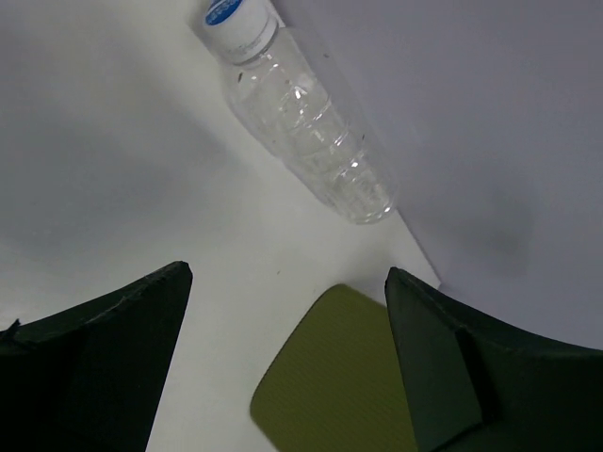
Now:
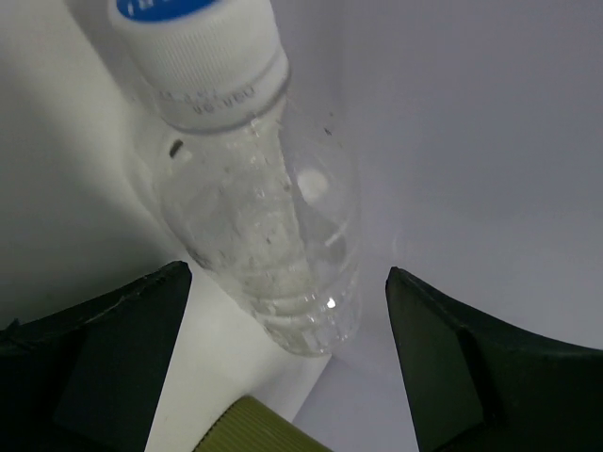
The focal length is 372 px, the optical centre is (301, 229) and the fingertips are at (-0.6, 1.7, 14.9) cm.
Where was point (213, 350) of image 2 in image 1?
[300, 230]
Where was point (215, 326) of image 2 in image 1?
[297, 209]
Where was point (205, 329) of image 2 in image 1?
[290, 209]
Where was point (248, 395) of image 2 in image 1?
[343, 284]
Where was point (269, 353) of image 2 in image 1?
[360, 246]
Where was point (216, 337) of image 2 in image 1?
[300, 219]
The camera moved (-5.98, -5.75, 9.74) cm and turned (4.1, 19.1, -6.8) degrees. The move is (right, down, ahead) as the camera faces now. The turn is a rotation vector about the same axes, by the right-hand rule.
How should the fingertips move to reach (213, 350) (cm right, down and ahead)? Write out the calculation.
Match in image 1: (300, 230)
Lens distortion: small
Corrected for the turn = (300, 230) rotated by (-4.1, -19.1, 6.8) degrees = (169, 250)
Disparity in y = 250 - 350 = -100 px
Pixels from centre = 250 - 229 = 21 px
Depth = (focal length * move down - pixels from centre * move ahead) / disparity = (372 * (-5.75) - 21 * 9.74) / (-100) = (-2139 - 204.54) / (-100) = -2343.54 / (-100) = 23.4 cm
Right of the camera = (x - centre x) * depth / focal length = (213 - 301) * 23.4 / 372 = -5.5 cm
Down from the camera = (y - centre y) * depth / focal length = (350 - 229) * 23.4 / 372 = 7.6 cm
From the fingertips = (right, down, depth) - fingertips = (-5.5, 7.6, 23.4) - (-0.6, 1.7, 14.9) = (-4.9, 5.9, 8.5) cm
Between the fingers? no
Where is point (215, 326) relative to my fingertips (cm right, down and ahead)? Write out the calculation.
Match in image 1: (297, 209)
Lens distortion: small
Corrected for the turn = (297, 209) rotated by (-4.1, -19.1, 6.8) degrees = (169, 227)
Disparity in y = 227 - 326 = -99 px
Pixels from centre = 227 - 229 = -2 px
Depth = (focal length * move down - pixels from centre * move ahead) / disparity = (372 * (-5.75) - (-2) * 9.74) / (-99) = (-2139 - (-19.48)) / (-99) = -2119.52 / (-99) = 21.4 cm
Right of the camera = (x - centre x) * depth / focal length = (215 - 301) * 21.4 / 372 = -4.9 cm
Down from the camera = (y - centre y) * depth / focal length = (326 - 229) * 21.4 / 372 = 5.6 cm
From the fingertips = (right, down, depth) - fingertips = (-4.9, 5.6, 21.4) - (-0.6, 1.7, 14.9) = (-4.3, 3.9, 6.5) cm
Between the fingers? no
